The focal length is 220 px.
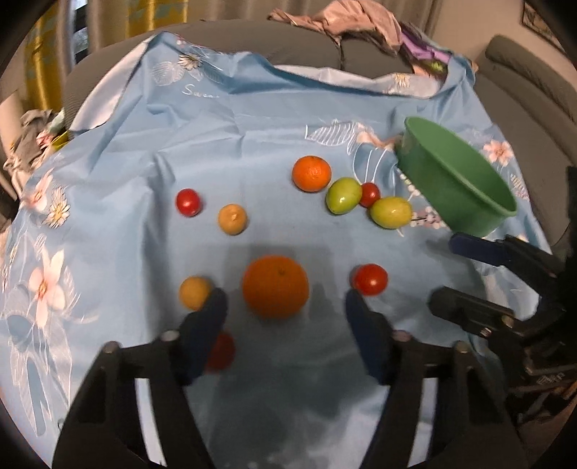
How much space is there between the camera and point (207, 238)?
7.41 inches

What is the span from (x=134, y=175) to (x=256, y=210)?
137 mm

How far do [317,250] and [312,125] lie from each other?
0.594ft

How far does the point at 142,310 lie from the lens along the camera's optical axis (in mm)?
115

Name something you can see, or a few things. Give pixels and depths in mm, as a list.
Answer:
- light-blue flowered cloth [224,137]: 235 mm
- red tomato [222,352]: 118 mm
- small tan round fruit [195,292]: 138 mm

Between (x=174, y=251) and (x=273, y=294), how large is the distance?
0.340 feet

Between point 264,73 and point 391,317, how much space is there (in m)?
0.53

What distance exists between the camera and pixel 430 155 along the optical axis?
0.18 metres

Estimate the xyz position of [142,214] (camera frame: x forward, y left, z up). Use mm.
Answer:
(158, 126, 18)

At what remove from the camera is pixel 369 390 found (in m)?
0.12

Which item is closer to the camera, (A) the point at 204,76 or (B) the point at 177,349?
(B) the point at 177,349

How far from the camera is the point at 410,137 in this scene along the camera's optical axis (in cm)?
21.1

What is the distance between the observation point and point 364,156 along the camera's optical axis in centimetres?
26.5

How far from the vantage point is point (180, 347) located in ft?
0.22

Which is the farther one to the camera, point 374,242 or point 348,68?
point 348,68

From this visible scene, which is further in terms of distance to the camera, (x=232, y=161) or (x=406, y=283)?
(x=232, y=161)

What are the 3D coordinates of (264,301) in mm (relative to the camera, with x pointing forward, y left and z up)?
(132, 16, -40)

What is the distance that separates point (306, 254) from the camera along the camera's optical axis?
193mm
